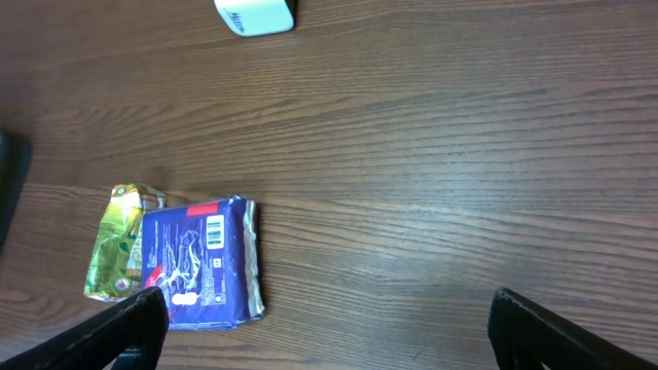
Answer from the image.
the green packet at column 113, row 283 along-axis offset from the jaw tips (mm): 227
viewer distance to the purple packet at column 199, row 262 (mm): 333
the green packet at column 113, row 283 left/right of gripper: left
required lateral move for the purple packet at column 199, row 262: left
